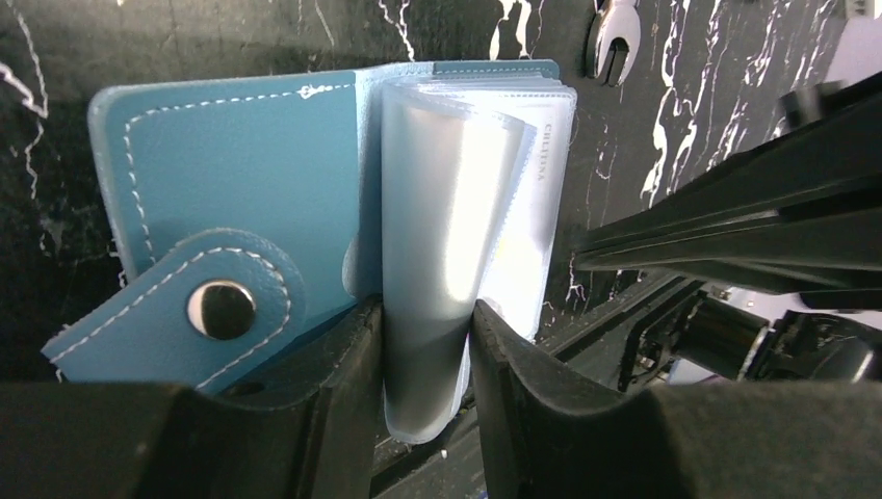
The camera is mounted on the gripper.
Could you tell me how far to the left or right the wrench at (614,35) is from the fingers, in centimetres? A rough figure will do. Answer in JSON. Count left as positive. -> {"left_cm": -8}
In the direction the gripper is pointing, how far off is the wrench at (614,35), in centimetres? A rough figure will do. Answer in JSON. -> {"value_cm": 11}
